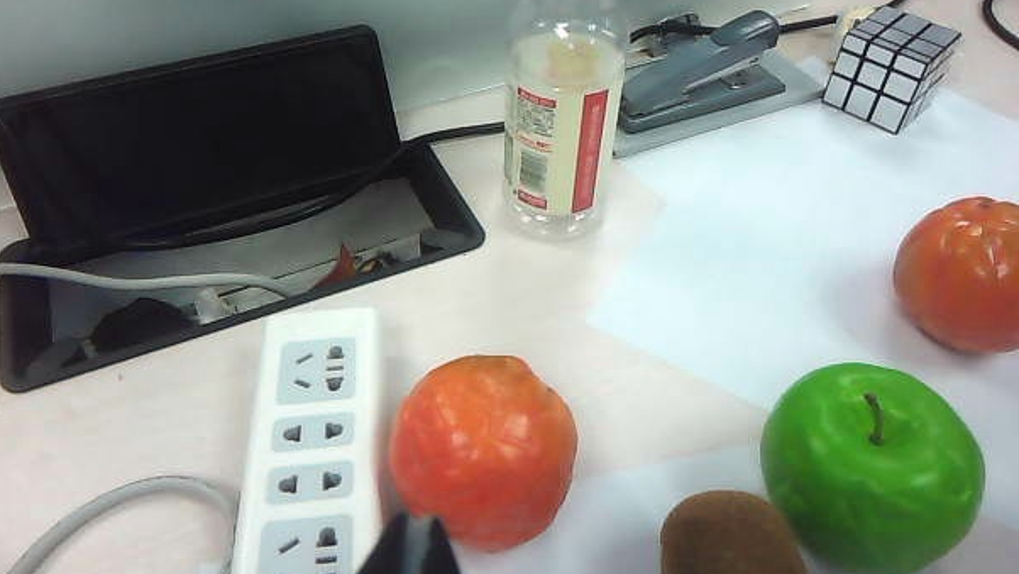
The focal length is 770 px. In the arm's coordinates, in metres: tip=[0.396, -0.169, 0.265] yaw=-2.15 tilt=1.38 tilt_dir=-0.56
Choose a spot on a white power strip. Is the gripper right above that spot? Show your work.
White power strip: at (310, 520)
Spot straight below the gripper: below the picture
Error right in the picture ≈ -0.072 m
Error up in the picture ≈ 0.106 m
Picture right, in the arm's axes = (cos(yaw), sin(yaw)) = (cos(-2.15), sin(-2.15)) = (-0.547, -0.837)
Picture up, in the arm's axes = (-sin(yaw), cos(yaw)) = (0.837, -0.547)
Move = error right · picture right + error up · picture up = -0.072 · (-0.547, -0.837) + 0.106 · (0.837, -0.547) = (0.128, 0.002) m
New position = tip + move = (0.396, -0.169) + (0.128, 0.002) = (0.524, -0.167) m
Length of the move = √(0.128² + 0.002²) = 0.128 m
Lined up (within 0.02 m)? 0.128 ≥ 0.02, so no
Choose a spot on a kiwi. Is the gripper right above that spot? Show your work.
Kiwi: at (735, 571)
Spot straight below the gripper: below the picture
Error right in the picture ≈ 0.084 m
Error up in the picture ≈ 0.081 m
Picture right, in the arm's axes = (cos(yaw), sin(yaw)) = (cos(-2.15), sin(-2.15)) = (-0.547, -0.837)
Picture up, in the arm's axes = (-sin(yaw), cos(yaw)) = (0.837, -0.547)
Move = error right · picture right + error up · picture up = 0.084 · (-0.547, -0.837) + 0.081 · (0.837, -0.547) = (0.022, -0.115) m
New position = tip + move = (0.396, -0.169) + (0.022, -0.115) = (0.418, -0.284) m
Length of the move = √(0.022² + (-0.115)²) = 0.117 m
Lined up (within 0.02 m)? 0.117 ≥ 0.02, so no
